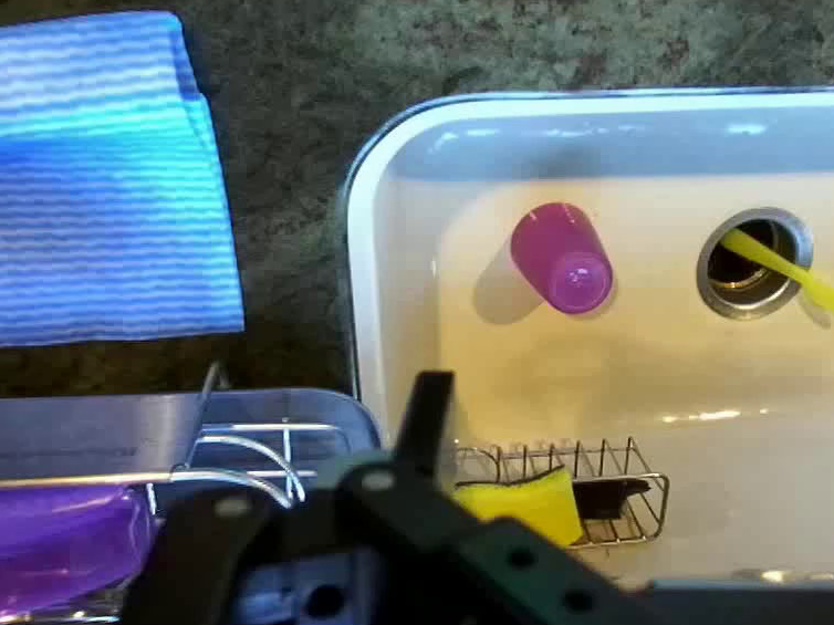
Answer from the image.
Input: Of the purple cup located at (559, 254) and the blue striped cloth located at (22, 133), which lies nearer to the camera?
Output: That would be the blue striped cloth.
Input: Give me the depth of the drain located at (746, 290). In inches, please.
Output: It's about 30.6 inches away.
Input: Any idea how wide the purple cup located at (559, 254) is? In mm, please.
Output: The purple cup located at (559, 254): about 68 millimeters.
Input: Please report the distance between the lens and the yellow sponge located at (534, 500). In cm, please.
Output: Maybe 62.4 centimeters.
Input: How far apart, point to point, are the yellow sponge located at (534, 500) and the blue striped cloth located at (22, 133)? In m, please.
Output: Looks like 0.415 meters.
